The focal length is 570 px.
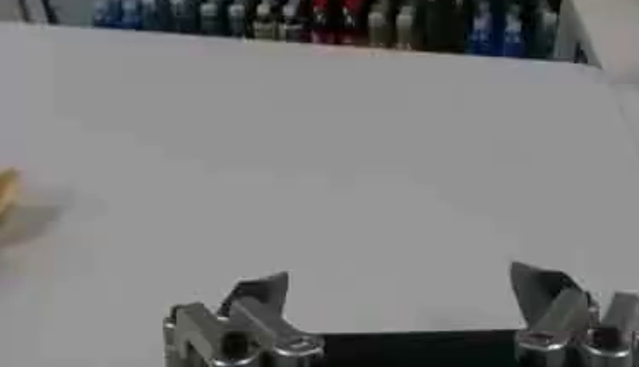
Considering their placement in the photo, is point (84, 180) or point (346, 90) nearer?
point (84, 180)

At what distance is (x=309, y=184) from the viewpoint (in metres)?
0.421

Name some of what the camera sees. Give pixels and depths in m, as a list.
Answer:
- bare worktop [400, 162]: 0.439 m

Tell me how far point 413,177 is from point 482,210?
0.060 meters

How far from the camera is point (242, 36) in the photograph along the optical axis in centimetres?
148.7

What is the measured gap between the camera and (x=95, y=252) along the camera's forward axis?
1.220 feet

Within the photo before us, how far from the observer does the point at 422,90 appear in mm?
543

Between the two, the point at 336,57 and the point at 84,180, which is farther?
the point at 336,57

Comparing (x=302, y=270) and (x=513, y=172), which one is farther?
(x=513, y=172)

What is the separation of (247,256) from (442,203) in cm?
13.9

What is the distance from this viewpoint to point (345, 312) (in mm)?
317

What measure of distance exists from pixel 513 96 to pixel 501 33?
0.893 m

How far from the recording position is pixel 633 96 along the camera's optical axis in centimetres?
52.0

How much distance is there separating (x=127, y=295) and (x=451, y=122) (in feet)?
0.964

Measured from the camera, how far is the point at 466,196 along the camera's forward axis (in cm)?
39.9

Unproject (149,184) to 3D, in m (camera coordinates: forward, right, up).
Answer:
(0.431, -0.122, 0.000)

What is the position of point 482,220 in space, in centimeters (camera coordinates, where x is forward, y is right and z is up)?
(37.6, 11.1, -2.5)

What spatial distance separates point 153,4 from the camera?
4.848 ft
